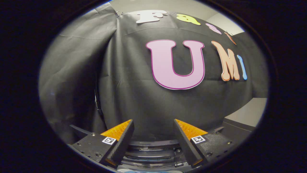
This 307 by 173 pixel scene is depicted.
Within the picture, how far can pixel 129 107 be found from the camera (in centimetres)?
35.6

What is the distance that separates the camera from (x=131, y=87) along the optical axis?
0.357 m

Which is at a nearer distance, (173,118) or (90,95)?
(90,95)

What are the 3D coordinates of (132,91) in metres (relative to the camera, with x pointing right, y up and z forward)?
(-0.105, -0.008, 0.358)

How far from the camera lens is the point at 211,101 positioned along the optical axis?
344mm

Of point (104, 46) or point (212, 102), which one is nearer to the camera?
point (104, 46)

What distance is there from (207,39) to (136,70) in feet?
1.619

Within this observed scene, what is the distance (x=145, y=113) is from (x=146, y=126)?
0.089 metres

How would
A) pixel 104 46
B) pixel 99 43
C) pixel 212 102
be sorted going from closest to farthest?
pixel 99 43 < pixel 104 46 < pixel 212 102

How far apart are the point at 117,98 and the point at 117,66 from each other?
17.9cm

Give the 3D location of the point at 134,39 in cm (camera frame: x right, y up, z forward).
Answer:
(-11.9, 32.8, 34.4)

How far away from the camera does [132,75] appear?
13.97 inches

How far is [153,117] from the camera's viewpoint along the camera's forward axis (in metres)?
0.366

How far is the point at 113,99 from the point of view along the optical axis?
0.326 meters

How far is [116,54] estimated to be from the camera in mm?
332

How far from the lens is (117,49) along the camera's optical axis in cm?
33.2

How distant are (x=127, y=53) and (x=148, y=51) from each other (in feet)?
0.350

